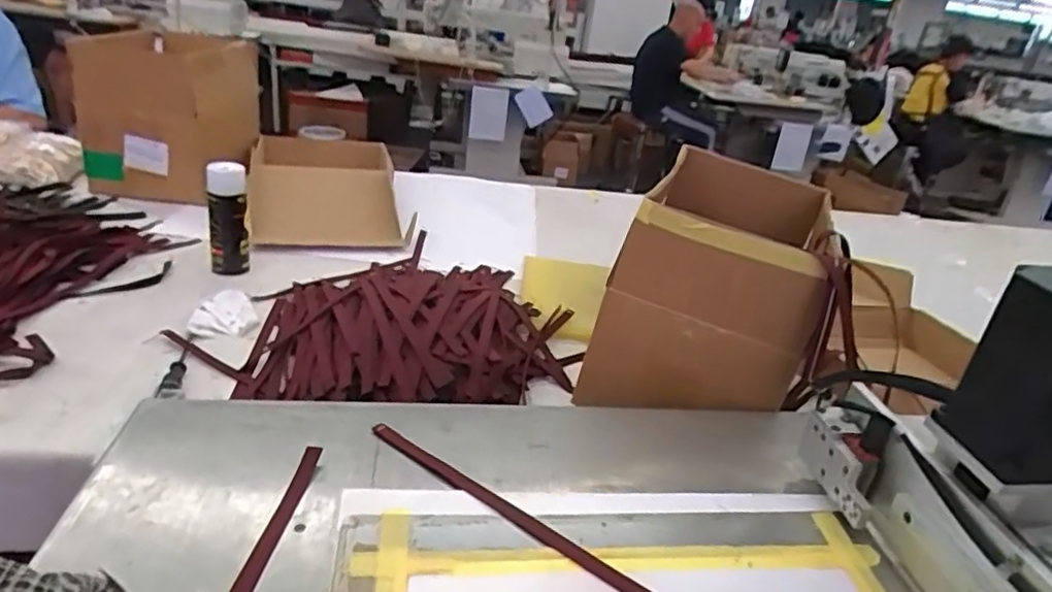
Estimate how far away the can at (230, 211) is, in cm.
114.9
